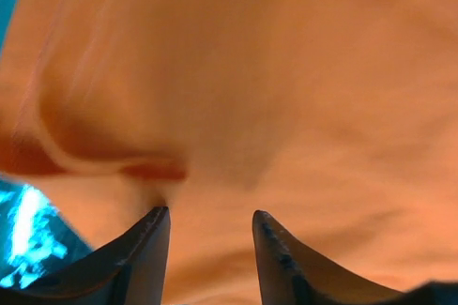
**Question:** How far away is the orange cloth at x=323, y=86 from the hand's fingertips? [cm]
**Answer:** Around 6.8 centimeters.

